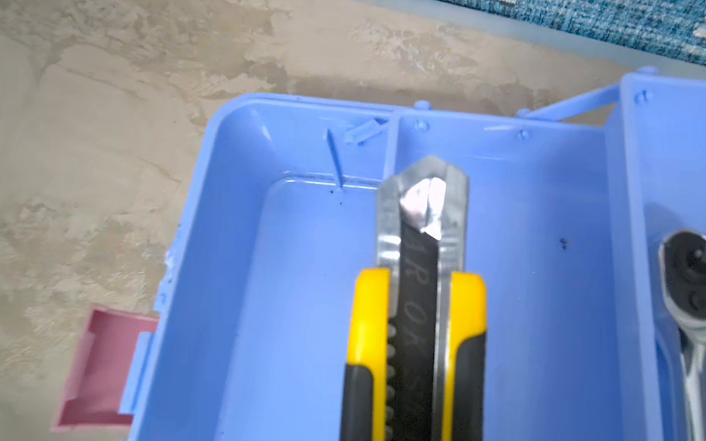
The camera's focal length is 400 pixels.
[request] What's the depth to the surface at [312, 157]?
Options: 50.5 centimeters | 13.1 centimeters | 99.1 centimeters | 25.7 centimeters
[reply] 25.7 centimeters
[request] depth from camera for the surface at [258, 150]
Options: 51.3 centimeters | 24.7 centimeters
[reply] 24.7 centimeters
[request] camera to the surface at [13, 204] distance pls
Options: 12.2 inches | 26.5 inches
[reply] 12.2 inches
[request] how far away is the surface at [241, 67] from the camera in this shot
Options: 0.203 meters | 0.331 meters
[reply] 0.331 meters
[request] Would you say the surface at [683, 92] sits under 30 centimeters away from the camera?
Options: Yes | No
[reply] Yes
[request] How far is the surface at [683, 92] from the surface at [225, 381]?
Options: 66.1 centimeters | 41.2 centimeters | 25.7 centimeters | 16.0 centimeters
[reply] 25.7 centimeters
